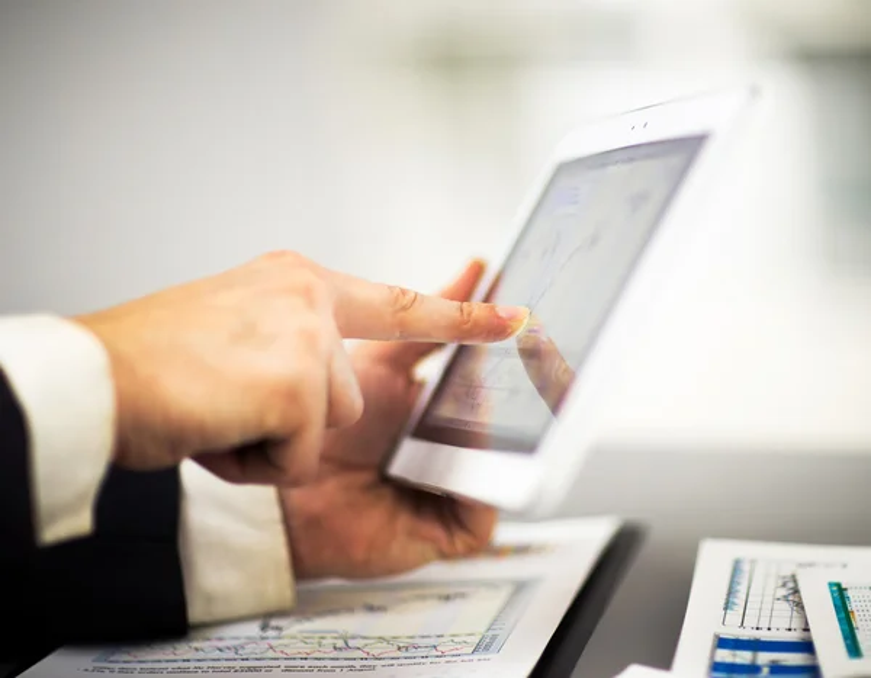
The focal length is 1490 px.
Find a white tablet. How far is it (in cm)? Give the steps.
Pixel: (571, 301)
Edges: (458, 495), (687, 100)
Apparent span = sqrt((687 - 458)^2 + (495 - 100)^2) = 457 px
Actual span: about 18.6 cm
Depth = focal length * actual span / apparent span = 1490 * 18.6 / 457 = 60.6 cm
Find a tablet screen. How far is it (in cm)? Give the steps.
Pixel: (558, 293)
Edges: (462, 444), (653, 143)
Apparent span = sqrt((653 - 462)^2 + (444 - 143)^2) = 356 px
Actual span: about 14.9 cm
Depth = focal length * actual span / apparent span = 1490 * 14.9 / 356 = 62.4 cm
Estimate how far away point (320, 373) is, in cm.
52.9
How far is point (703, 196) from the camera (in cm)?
57.0
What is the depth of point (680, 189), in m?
0.572
